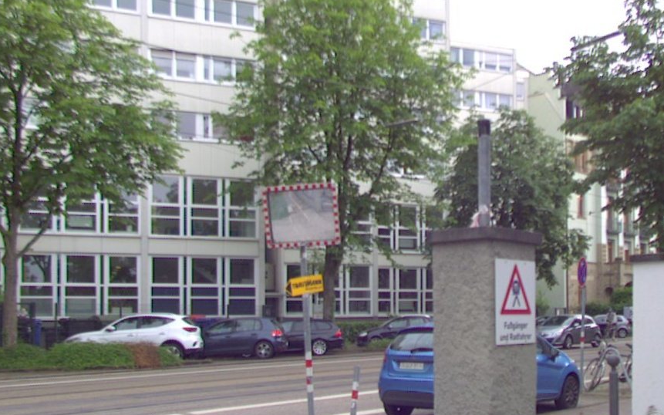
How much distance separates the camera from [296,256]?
42518 mm

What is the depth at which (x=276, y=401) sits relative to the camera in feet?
44.8

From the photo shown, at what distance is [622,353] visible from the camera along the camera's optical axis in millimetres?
5717

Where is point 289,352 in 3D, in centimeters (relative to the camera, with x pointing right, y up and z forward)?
(-160, -531, 2893)

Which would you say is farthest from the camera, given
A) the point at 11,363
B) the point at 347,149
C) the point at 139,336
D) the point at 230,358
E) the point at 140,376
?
the point at 347,149

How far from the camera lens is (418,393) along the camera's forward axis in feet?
33.1

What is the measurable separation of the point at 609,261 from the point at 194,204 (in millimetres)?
37145

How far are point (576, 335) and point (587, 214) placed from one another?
102 ft

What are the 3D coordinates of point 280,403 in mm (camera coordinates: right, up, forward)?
(-907, -3357, 13388)

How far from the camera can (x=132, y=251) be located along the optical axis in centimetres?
3620

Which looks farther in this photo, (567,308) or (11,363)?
(567,308)

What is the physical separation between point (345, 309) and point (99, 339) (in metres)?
24.3

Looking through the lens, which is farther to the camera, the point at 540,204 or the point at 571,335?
the point at 540,204

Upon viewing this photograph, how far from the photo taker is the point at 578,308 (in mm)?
58443

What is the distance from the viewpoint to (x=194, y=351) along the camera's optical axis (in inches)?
975

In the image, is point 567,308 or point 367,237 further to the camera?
point 567,308

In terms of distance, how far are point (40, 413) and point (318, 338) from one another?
526 inches

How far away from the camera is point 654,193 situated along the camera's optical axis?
659 inches

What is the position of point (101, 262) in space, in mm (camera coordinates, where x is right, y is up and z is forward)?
(-10384, -2511, 35762)

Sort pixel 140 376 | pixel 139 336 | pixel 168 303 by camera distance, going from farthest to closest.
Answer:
pixel 168 303, pixel 139 336, pixel 140 376

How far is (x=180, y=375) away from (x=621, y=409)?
16.8 meters

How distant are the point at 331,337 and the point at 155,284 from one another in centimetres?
1477

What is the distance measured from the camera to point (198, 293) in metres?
37.0
